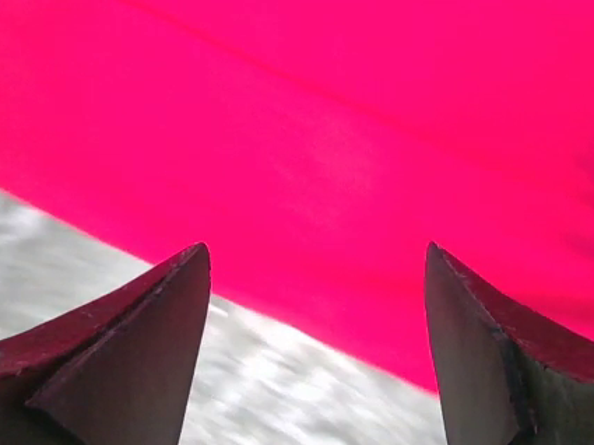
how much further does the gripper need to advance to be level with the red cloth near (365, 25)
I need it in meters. 0.125 meters
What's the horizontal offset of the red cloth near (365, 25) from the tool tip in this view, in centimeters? 1.8 centimeters to the right
